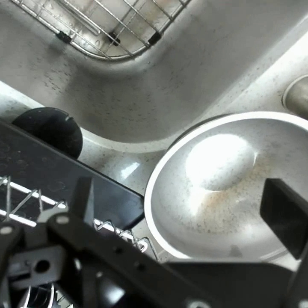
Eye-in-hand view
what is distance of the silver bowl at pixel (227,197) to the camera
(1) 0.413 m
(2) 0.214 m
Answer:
(1) 0.413 m
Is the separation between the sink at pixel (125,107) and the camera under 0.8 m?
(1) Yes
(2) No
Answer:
(1) Yes
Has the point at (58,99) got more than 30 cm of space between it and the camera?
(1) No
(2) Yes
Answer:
(2) Yes
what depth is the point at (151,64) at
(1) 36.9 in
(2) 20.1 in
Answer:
(2) 20.1 in
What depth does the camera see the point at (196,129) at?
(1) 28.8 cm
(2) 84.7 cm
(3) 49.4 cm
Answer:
(1) 28.8 cm
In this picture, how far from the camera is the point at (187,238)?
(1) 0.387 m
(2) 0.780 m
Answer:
(1) 0.387 m
